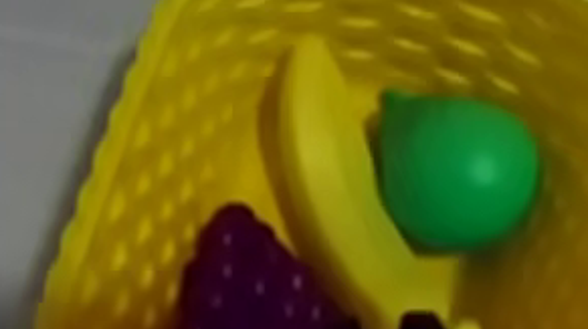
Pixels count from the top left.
How far is the basket seen at (574, 77) to the point at (413, 126)? Answer: 7.7 centimeters
80 centimeters: is the basket seen at (574, 77) farther than that from the camera? Yes or no? Answer: no
How far does the point at (75, 9) lie from the point of view of this shot? Answer: 44.2 centimeters
If I'm looking through this camera, how far away is the point at (496, 297)? Answer: 34.5 centimeters
Is the point at (413, 126) farther from the camera than the point at (245, 325), or is it the other way around? Answer: the point at (413, 126)
Could you check if the point at (259, 315) is closer to the camera than 14 centimeters? Yes or no? Answer: no
Checking: how far is the point at (39, 1) from my camera right now? Answer: 44.7 centimeters
